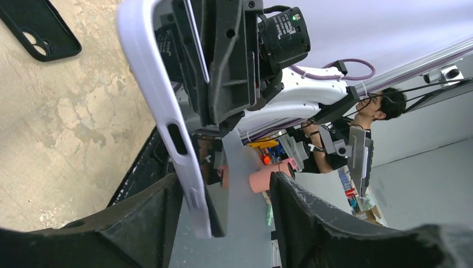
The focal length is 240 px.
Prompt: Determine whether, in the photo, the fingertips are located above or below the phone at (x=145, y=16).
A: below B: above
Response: A

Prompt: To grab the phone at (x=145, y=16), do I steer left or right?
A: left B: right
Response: A

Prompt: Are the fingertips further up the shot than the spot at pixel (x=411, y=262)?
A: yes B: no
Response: A

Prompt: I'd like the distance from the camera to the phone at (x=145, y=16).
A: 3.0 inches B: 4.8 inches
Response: A

